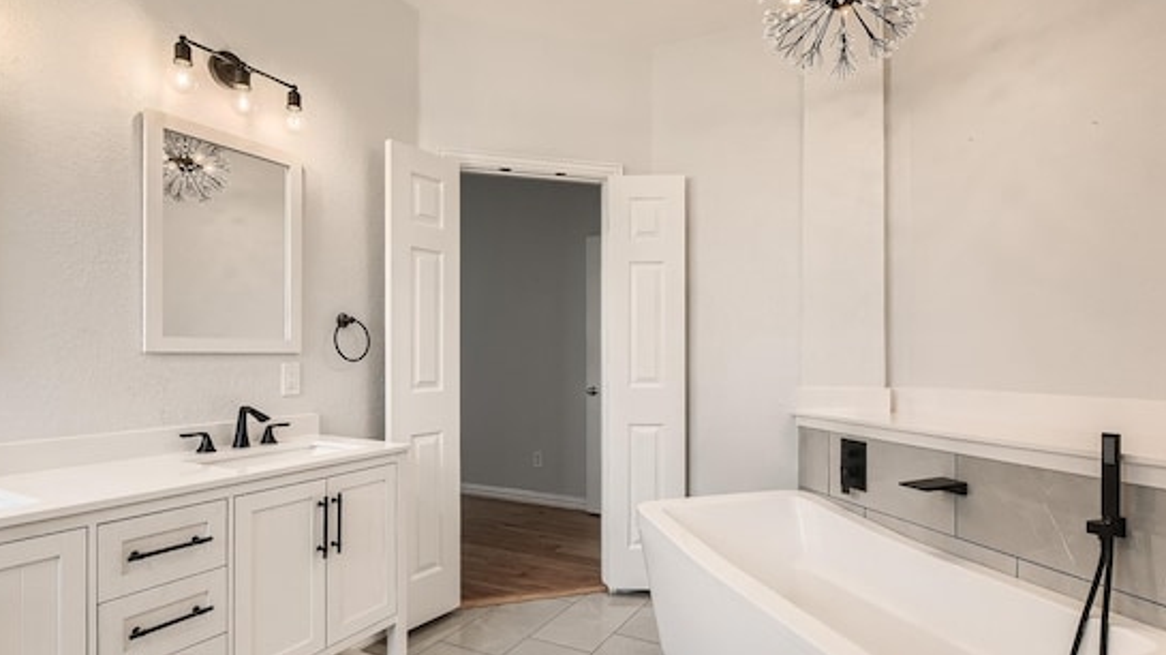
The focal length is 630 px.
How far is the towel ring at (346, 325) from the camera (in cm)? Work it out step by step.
Endpoints: (350, 314), (351, 363)
Real span ≈ 20.6 cm
Span in the image = √((351 − 350)² + (363 − 314)²) = 49 px
Distance from the camera = focal length × real span / span in the image = 630 × 20.6 / 49 = 264.9 cm
